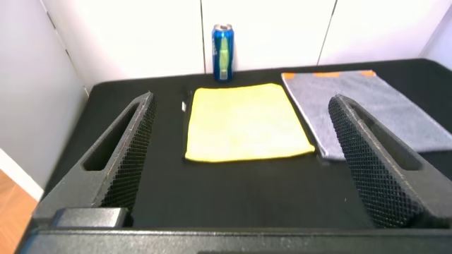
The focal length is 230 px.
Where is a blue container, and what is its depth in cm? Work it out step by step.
Position in the image: (223, 32)
Edge pixels: (222, 25), (222, 80)
Apparent span = 80 - 25 = 55 px
Physical span ~ 16.6 cm
Depth = focal length * physical span / apparent span = 230 * 16.6 / 55 = 69.4 cm
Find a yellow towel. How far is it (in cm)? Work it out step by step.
Position in the image: (245, 127)
Edge pixels: (188, 126), (297, 119)
Apparent span = sqrt((297 - 188)**2 + (126 - 119)**2) = 109 px
Physical span ~ 29.1 cm
Depth = focal length * physical span / apparent span = 230 * 29.1 / 109 = 61.4 cm
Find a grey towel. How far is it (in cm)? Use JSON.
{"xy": [311, 88], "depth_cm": 72.5}
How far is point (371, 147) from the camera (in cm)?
8.6
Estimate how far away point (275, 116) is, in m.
0.625
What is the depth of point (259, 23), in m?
0.703
